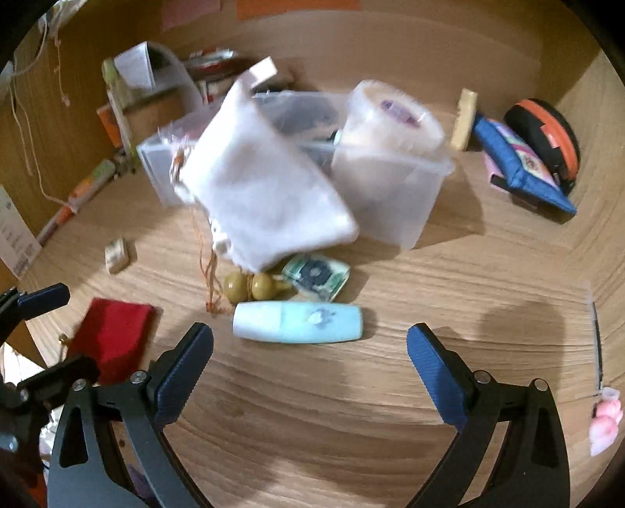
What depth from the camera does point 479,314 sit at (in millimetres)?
132

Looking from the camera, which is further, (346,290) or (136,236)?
(136,236)

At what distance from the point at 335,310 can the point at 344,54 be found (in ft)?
1.262

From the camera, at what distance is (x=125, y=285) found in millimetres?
162

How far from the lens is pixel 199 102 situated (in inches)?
11.25

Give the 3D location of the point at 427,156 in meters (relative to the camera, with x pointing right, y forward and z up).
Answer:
(0.070, 0.119, 0.060)

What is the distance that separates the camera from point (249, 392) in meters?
0.113

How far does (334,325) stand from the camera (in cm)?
12.4

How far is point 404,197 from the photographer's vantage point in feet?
0.460

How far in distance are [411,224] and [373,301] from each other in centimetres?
5.9

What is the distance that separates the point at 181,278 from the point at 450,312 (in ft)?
0.632

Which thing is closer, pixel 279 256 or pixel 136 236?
pixel 279 256

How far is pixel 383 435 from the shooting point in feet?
0.308

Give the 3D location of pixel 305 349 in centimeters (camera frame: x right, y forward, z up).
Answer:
(-0.2, 12.9, -5.0)

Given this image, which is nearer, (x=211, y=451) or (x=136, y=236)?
(x=211, y=451)

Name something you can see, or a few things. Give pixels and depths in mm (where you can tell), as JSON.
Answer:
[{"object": "clear plastic container", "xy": [413, 203]}, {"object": "green packet", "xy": [316, 275], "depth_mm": 146}, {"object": "blue pencil case", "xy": [524, 168]}, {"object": "small tan block", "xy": [118, 253], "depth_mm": 172}, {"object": "black-and-orange case", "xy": [546, 133]}, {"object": "white pouch", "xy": [266, 203], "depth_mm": 128}]

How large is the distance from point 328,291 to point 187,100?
36.0cm

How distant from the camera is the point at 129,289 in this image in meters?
0.159
